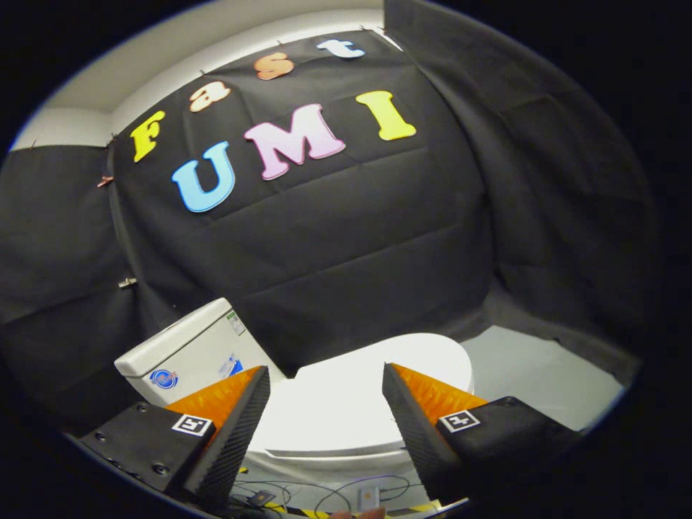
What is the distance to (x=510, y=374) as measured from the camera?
0.60 meters

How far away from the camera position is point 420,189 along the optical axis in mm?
889

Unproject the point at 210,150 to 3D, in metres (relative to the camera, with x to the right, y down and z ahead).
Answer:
(-0.595, -0.578, 0.827)

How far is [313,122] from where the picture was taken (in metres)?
0.82

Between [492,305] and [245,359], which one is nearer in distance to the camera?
[245,359]

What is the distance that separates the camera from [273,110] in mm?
812

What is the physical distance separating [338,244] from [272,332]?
21.42 inches

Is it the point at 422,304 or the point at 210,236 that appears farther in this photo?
the point at 422,304

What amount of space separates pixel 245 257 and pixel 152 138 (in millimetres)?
1027

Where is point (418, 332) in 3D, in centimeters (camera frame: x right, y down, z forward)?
(35.0, 39.3, 103.7)

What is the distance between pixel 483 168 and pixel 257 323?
1.30 metres

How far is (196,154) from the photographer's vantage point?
0.83 meters

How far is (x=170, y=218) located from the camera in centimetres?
86.1

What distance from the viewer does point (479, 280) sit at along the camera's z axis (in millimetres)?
1008

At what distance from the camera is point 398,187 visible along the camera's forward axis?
88.2cm

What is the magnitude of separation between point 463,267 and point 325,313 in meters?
0.66

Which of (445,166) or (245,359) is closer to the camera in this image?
(245,359)
